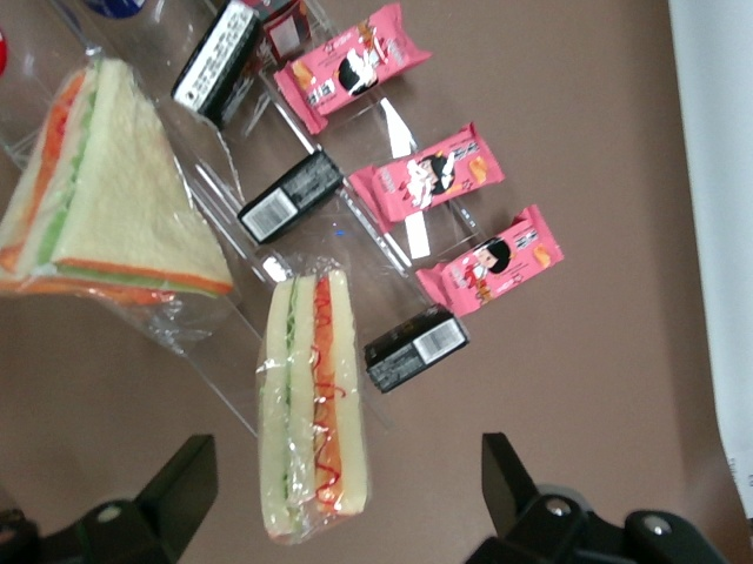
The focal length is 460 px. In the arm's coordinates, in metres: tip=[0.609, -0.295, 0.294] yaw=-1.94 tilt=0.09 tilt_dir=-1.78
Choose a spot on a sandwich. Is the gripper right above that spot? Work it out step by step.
Sandwich: at (312, 405)
Going straight down, the gripper lands at: (348, 360)
Gap right in the picture ≈ -0.019 m
Gap up in the picture ≈ -0.019 m
Picture right, in the arm's axes = (cos(yaw), sin(yaw)) = (cos(-1.94), sin(-1.94)) = (-0.361, -0.933)
Picture up, in the arm's axes = (-sin(yaw), cos(yaw)) = (0.933, -0.361)
Move = gap right × picture right + gap up × picture up = -0.019 × (-0.361, -0.933) + (-0.019) × (0.933, -0.361) = (-0.011, 0.025) m
New position = tip + move = (0.609, -0.295) + (-0.011, 0.025) = (0.598, -0.270) m
Distance to move = √((-0.011)² + 0.025²) = 0.027 m
Lined up (within 0.02 m)? 0.027 ≥ 0.02, so no
